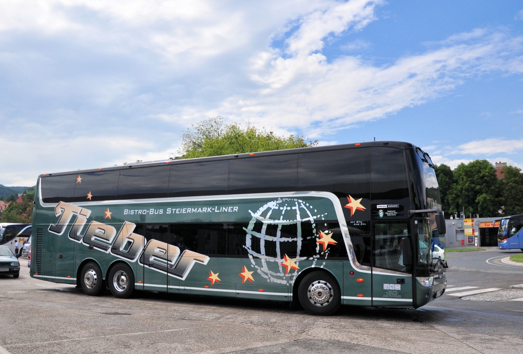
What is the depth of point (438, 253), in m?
11.227
